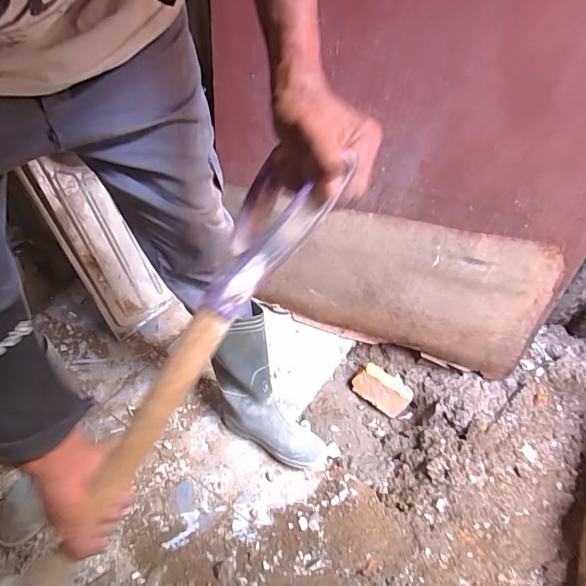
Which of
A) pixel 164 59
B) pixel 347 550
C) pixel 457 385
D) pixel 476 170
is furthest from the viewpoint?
pixel 457 385

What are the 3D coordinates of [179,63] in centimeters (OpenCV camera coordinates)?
(-14.2, -27.7, 54.1)

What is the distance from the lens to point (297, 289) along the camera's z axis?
1.132m

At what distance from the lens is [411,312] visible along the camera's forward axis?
1.034 meters

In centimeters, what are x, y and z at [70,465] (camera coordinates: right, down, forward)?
(-22.3, 17.3, 38.8)

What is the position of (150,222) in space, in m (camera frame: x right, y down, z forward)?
(-0.208, -0.098, 0.609)

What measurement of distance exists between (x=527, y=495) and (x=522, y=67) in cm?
76.4

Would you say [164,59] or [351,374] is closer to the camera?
[164,59]

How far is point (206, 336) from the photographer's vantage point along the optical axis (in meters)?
0.395

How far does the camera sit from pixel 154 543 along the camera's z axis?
0.757 meters

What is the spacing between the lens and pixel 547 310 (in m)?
0.932

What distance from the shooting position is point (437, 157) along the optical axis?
0.870m

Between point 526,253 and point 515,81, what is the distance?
307 mm

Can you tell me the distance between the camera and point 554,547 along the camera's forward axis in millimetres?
760

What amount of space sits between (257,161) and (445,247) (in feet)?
1.488

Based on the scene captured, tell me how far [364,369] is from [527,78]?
0.694 meters

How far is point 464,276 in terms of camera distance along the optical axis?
954mm

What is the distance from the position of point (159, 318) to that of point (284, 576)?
0.712 m

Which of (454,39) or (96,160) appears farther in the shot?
(454,39)

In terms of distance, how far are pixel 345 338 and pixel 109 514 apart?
2.734ft

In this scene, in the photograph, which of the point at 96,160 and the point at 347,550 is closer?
the point at 96,160

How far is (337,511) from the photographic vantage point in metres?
0.836

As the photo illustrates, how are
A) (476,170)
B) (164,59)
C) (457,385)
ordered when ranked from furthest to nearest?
(457,385) > (476,170) > (164,59)
